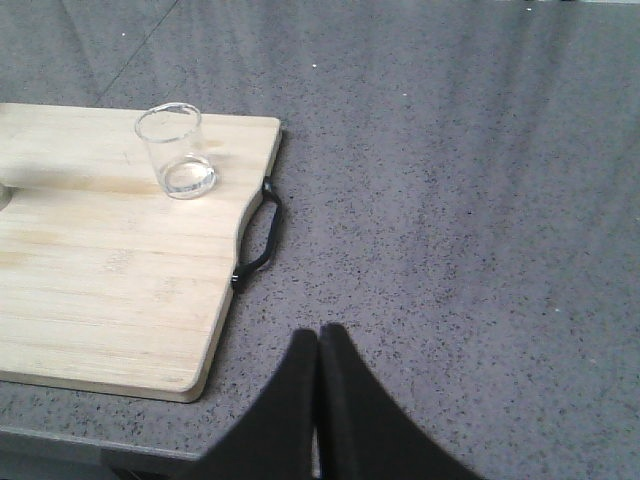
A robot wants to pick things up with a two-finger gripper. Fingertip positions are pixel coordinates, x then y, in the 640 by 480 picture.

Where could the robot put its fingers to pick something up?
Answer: [[131, 162], [221, 140]]

